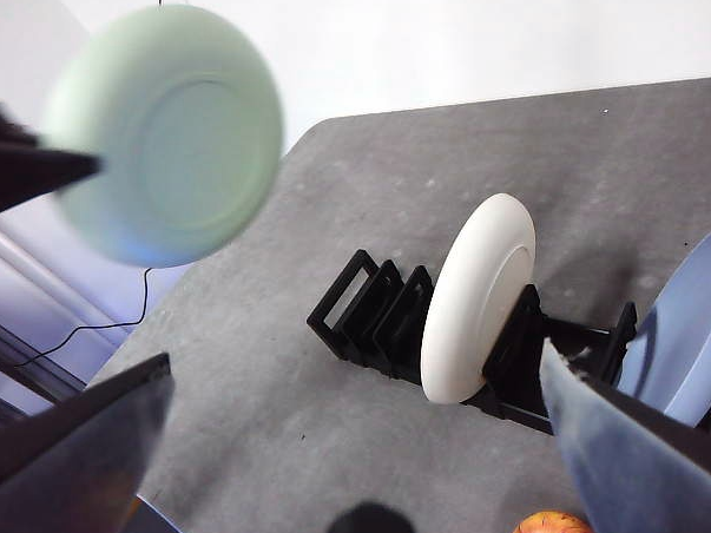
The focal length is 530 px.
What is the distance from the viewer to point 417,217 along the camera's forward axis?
2.604 feet

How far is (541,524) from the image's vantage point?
388 millimetres

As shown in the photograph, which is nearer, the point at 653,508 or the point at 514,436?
the point at 653,508

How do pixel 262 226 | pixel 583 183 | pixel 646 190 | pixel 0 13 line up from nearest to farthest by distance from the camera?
pixel 646 190 < pixel 583 183 < pixel 262 226 < pixel 0 13

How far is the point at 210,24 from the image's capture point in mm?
295

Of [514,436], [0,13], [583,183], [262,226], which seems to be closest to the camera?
[514,436]

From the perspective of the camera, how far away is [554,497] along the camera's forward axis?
446 mm

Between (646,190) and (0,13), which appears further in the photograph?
(0,13)

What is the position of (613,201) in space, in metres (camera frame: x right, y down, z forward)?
(0.306, -0.078, 0.628)

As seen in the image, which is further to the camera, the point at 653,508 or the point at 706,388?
the point at 706,388

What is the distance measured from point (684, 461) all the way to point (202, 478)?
0.658m

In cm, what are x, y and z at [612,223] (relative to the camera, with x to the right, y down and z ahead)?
(29.4, -4.9, 60.7)

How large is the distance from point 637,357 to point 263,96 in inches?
15.06

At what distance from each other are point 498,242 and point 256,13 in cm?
85.1

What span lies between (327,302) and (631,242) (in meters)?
0.349

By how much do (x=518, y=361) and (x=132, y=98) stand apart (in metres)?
0.420

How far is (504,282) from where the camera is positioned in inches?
17.62

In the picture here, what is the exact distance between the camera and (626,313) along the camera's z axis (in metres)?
0.455

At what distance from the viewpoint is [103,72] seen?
266 mm

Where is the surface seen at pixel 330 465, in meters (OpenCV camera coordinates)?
(-0.027, 0.214, 0.574)

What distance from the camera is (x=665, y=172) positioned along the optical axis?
0.617m

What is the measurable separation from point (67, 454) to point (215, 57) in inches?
10.02

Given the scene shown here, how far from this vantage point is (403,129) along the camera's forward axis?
39.00 inches
